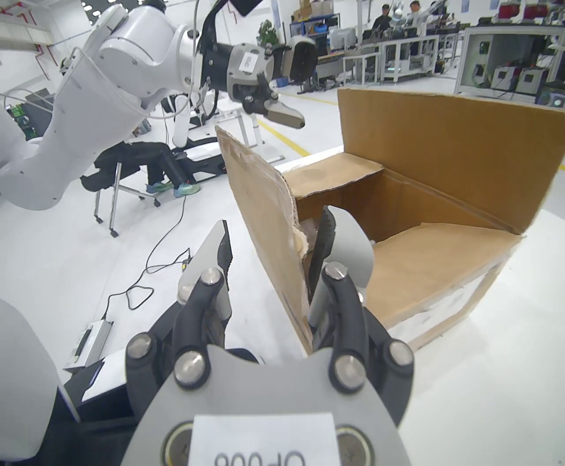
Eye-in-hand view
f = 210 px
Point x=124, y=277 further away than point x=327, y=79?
nope
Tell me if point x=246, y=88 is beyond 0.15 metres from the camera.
yep
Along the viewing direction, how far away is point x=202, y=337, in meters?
It's roughly 0.06 metres from the lens.
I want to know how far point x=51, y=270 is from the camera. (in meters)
Roughly 1.57 metres from the viewpoint.
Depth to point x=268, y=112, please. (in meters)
About 0.26 metres from the camera.
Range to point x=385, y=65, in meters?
It's roughly 3.69 metres from the lens.
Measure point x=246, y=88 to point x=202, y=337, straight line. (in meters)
It comes to 0.29 metres.
